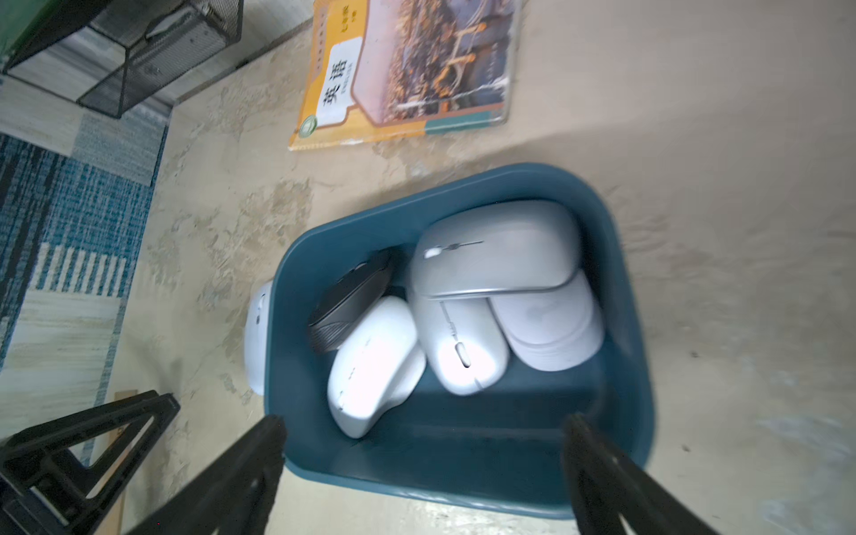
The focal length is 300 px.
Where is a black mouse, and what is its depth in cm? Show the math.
Location: (353, 302)
Opposite edges: (335, 283), (366, 310)
Size in the image = sqrt((366 - 335)**2 + (310 - 283)**2) = 41 px
Actual size ~ 3.5 cm
Distance = focal length * actual size / size in the image = 300 * 3.5 / 41 = 25.6 cm
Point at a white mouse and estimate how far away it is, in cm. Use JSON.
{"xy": [255, 337], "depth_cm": 31.1}
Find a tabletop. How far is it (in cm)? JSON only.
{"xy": [718, 186], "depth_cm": 18.1}
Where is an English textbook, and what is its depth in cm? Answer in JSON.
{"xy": [406, 70], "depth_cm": 30.0}
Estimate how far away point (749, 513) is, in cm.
15.1
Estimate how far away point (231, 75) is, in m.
0.510
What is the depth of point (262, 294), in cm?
32.7
